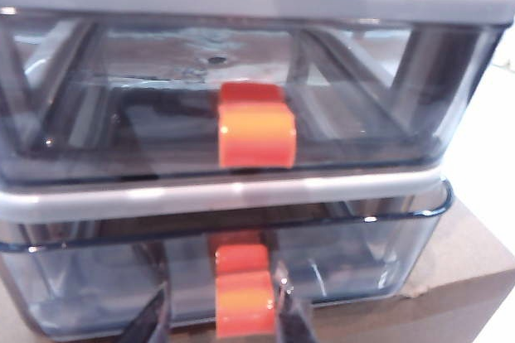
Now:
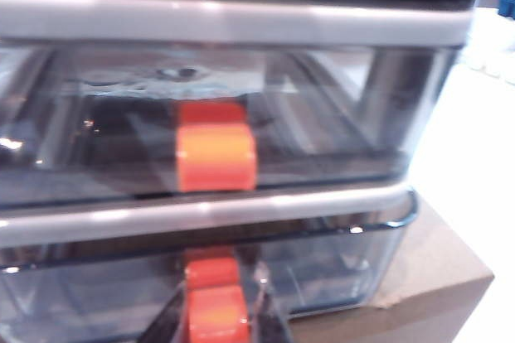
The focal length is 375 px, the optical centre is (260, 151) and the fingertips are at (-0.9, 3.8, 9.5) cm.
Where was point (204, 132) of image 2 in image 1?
[244, 109]
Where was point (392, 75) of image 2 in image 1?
[431, 55]
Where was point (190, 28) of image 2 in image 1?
[237, 2]
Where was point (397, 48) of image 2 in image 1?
[440, 25]
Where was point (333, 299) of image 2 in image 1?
[360, 289]
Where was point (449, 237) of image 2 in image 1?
[477, 230]
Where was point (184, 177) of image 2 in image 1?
[224, 153]
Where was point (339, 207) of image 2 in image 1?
[371, 190]
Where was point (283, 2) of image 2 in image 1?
out of view
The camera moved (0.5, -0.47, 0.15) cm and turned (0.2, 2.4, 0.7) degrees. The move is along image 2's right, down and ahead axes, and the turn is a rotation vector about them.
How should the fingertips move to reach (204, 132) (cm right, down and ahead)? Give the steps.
In image 1: (244, 109)
Lens distortion: small
Corrected for the turn = (244, 109) rotated by (-0.2, -2.4, -0.7) degrees = (228, 111)
Parallax in x = 228 − 204 = 24 px
Pixels from centre = 228 − 260 = -32 px
Depth = (focal length × move right − pixels from centre × move ahead) ÷ parallax = (375 × 0.5 − (-32) × 0.15) ÷ 24 = (187.5 − (-4.8)) ÷ 24 = 192.3 ÷ 24 = 8.0 cm
Right of the camera = (x − centre x) × depth ÷ focal length = (204 − 260) × 8.0 ÷ 375 = -1.2 cm
Down from the camera = (y − centre y) × depth ÷ focal length = (132 − 151) × 8.0 ÷ 375 = -0.4 cm
Offset = (right, down, depth) − fingertips = (-1.2, -0.4, 8.0) − (-0.9, 3.8, 9.5) = (-0.3, -4.2, -1.5) cm
Is that point where the fingertips would close? no
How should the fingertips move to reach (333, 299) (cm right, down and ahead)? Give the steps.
In image 1: (360, 289)
Lens distortion: small
Corrected for the turn = (360, 289) rotated by (-0.2, -2.4, -0.7) degrees = (345, 288)
Parallax in x = 345 − 333 = 12 px
Pixels from centre = 345 − 260 = 85 px
Depth = (focal length × move right − pixels from centre × move ahead) ÷ parallax = (375 × 0.5 − 85 × 0.15) ÷ 12 = (187.5 − 12.75) ÷ 12 = 174.75 ÷ 12 = 14.6 cm
Right of the camera = (x − centre x) × depth ÷ focal length = (333 − 260) × 14.6 ÷ 375 = 2.8 cm
Down from the camera = (y − centre y) × depth ÷ focal length = (299 − 151) × 14.6 ÷ 375 = 5.8 cm
Offset = (right, down, depth) − fingertips = (2.8, 5.8, 14.6) − (-0.9, 3.8, 9.5) = (3.7, 2.0, 5.1) cm
Is that point where the fingertips would close? no
